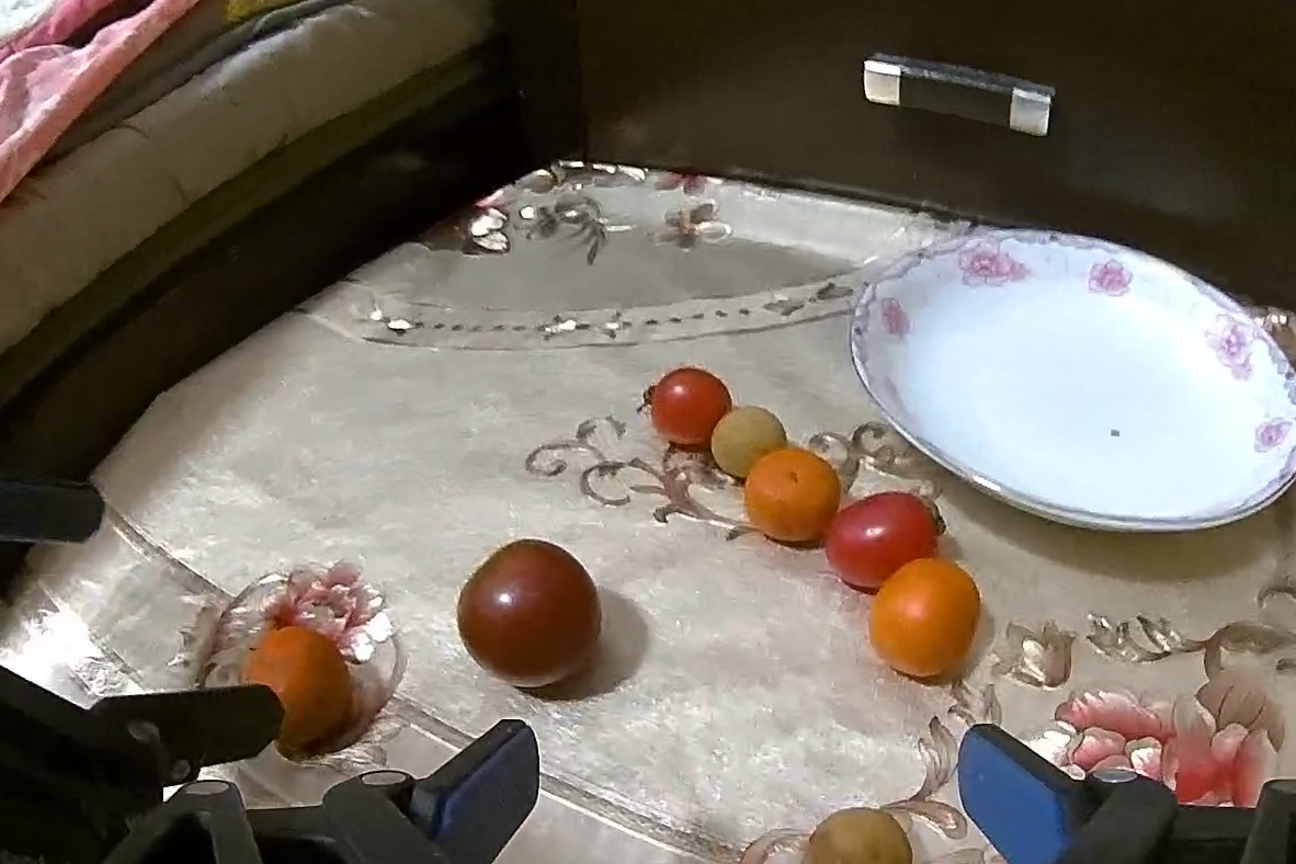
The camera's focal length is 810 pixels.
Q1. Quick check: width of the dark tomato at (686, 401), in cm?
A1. 2.7 cm

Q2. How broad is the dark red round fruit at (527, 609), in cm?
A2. 4.1 cm

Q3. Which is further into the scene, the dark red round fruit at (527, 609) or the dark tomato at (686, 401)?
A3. the dark tomato

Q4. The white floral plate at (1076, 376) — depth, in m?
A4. 0.307 m

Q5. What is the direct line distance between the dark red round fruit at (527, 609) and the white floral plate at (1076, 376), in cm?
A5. 22.9 cm

